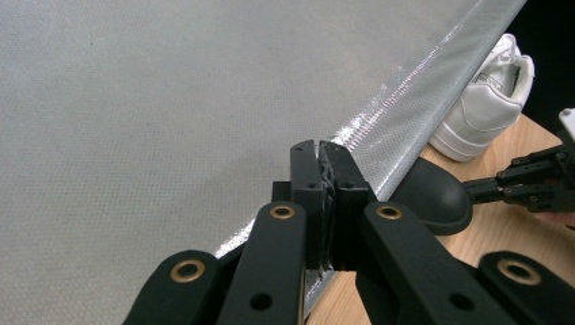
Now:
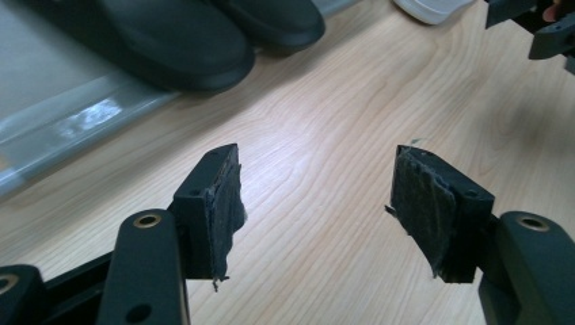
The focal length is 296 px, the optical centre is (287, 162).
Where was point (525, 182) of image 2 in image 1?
out of view
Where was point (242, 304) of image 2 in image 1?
out of view
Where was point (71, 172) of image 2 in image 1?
out of view
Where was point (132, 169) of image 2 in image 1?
out of view
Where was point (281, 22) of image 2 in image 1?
hidden
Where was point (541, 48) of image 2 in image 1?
moved
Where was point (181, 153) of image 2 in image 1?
out of view
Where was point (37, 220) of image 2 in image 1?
out of view
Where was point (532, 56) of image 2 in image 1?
moved
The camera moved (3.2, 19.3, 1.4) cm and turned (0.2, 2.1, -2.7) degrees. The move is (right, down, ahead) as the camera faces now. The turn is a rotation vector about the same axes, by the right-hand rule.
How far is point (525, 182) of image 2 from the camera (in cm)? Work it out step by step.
Match in image 1: out of view, so can't triangulate
Depth: about 29.5 cm
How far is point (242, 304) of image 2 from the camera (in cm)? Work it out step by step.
Match in image 1: out of view, so can't triangulate
Depth: about 17.5 cm
